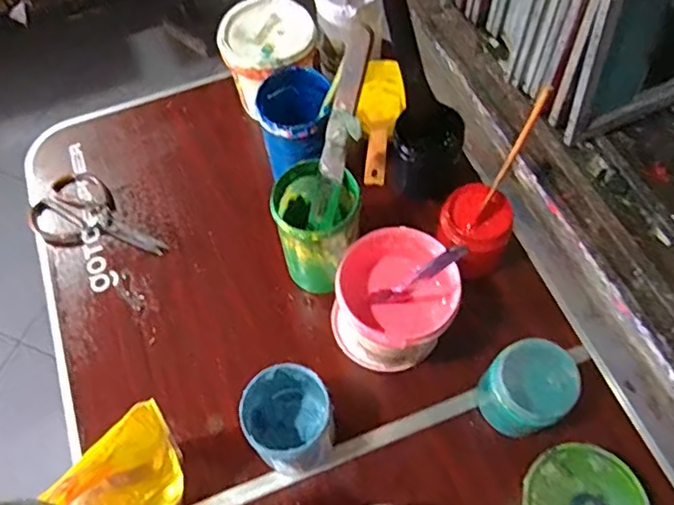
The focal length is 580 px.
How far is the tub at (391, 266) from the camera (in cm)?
66.0
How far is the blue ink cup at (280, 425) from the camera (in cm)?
61.8
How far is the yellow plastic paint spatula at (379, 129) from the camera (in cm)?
76.9
